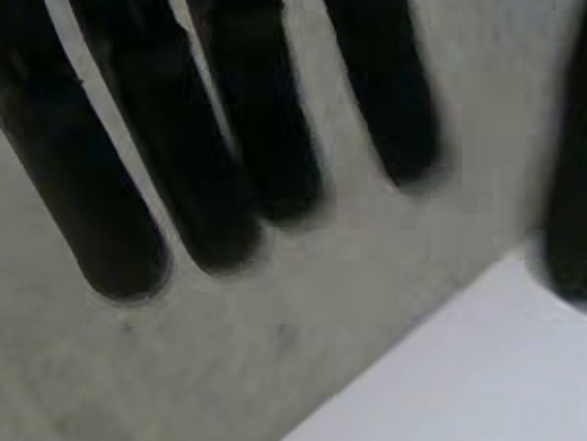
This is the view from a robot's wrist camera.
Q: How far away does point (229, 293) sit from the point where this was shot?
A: Its depth is about 26.0 in.
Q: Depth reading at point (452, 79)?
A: Around 32.5 in.
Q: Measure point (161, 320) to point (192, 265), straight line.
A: I get 2.1 in.
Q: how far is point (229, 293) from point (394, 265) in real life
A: Looks like 6.9 in.
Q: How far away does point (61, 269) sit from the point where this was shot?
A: The depth is 23.7 in.
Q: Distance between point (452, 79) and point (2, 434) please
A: It comes to 21.9 in.
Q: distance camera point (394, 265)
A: Roughly 29.3 in.
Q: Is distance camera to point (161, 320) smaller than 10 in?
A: nope
